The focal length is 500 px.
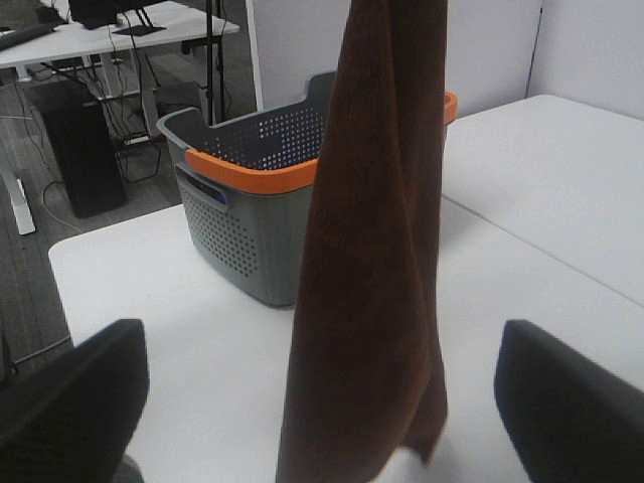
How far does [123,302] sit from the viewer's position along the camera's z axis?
0.519 m

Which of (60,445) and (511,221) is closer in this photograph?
(60,445)

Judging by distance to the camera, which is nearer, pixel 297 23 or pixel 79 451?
pixel 79 451

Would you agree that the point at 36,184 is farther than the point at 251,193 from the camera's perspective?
Yes

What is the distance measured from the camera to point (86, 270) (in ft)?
1.843

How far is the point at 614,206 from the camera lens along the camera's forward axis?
614mm

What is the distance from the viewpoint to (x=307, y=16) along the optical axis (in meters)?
0.696

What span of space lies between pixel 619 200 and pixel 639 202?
0.87 inches

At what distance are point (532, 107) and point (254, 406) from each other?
0.692m

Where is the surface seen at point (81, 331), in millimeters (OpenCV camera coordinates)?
(-233, 104, 490)

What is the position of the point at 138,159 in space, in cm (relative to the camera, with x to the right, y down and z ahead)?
(-85.3, -30.0, 234.7)

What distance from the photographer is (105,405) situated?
0.322ft

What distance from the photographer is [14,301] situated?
5.233ft

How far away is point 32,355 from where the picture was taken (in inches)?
55.70

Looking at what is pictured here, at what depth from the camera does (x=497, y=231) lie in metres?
0.585

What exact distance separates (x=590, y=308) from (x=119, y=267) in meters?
0.490

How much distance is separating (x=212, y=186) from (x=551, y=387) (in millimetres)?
399
